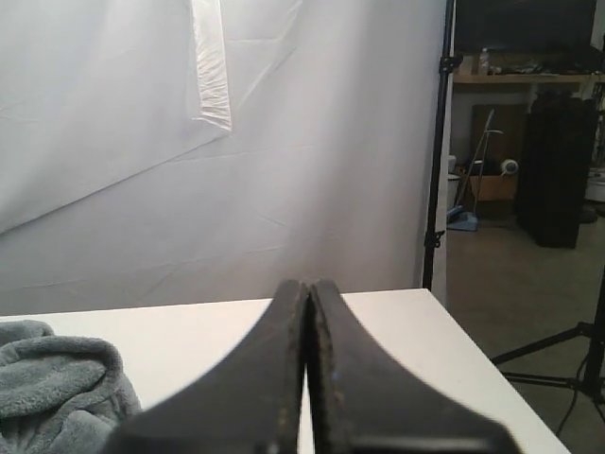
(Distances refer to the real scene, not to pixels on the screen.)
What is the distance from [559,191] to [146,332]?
11.210ft

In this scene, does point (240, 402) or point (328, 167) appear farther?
point (328, 167)

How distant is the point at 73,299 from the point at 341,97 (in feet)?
2.63

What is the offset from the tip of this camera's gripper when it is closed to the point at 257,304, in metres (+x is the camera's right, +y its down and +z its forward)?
(-0.069, 0.112, 0.588)

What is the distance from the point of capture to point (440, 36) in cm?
108.4

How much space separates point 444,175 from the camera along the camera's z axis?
1.17 m

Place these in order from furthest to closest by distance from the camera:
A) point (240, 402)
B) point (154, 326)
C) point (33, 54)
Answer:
point (33, 54) → point (154, 326) → point (240, 402)

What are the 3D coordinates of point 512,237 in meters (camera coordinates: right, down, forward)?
(1.613, 0.226, 3.587)

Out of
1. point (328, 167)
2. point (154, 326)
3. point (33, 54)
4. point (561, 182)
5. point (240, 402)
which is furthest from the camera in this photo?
point (561, 182)

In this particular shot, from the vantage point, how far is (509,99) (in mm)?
3989

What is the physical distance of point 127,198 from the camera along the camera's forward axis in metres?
1.08

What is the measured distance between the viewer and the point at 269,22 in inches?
39.50

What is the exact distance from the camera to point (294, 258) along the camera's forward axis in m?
1.18

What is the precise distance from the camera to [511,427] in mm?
468

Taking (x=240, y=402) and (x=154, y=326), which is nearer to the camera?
(x=240, y=402)

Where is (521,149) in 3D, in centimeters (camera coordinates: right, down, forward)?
(185.8, -49.4, 397.5)

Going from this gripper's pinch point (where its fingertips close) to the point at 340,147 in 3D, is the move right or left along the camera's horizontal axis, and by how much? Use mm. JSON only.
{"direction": "right", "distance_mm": 92}

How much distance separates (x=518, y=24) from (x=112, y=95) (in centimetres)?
397.8

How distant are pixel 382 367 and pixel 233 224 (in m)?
1.08

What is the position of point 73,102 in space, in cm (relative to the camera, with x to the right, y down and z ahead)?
(-47.3, -21.9, 97.4)

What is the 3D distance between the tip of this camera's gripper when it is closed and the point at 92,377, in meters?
0.40

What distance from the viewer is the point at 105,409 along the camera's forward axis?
430 mm

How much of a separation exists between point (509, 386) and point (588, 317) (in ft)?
7.38

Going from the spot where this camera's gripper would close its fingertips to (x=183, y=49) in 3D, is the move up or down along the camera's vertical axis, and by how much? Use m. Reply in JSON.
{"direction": "up", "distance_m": 0.361}

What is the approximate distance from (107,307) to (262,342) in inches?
46.93

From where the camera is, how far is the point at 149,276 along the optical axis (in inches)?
45.46
